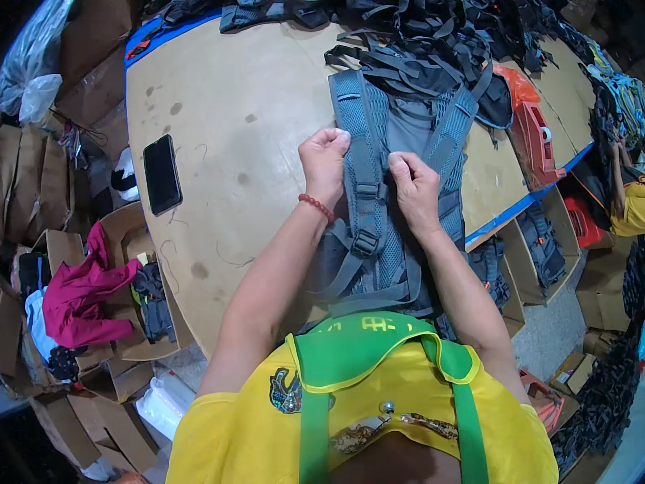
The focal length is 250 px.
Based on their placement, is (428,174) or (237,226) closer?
(428,174)

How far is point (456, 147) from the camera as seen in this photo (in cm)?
36.3

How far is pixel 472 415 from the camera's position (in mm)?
151

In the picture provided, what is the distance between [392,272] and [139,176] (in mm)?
552

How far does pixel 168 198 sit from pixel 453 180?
540mm

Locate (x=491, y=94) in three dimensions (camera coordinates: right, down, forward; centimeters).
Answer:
(38.9, -35.3, 40.4)

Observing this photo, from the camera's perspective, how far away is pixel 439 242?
0.991ft

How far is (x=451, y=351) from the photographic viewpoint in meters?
0.238

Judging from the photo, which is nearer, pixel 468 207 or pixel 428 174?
pixel 428 174

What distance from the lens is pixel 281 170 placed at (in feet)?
1.468

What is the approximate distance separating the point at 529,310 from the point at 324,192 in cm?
178.3

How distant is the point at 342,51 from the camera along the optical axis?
1.468 ft

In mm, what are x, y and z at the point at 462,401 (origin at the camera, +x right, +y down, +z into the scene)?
(128, 149, 169)

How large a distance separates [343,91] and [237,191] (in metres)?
0.255

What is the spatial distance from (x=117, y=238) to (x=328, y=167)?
147.4 centimetres

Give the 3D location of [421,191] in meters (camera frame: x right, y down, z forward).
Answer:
(0.123, -0.063, 0.290)

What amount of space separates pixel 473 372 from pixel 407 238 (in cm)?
23.4

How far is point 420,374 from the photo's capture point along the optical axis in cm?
20.7

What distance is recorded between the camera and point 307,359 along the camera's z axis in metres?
0.219

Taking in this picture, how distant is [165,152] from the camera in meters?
0.425
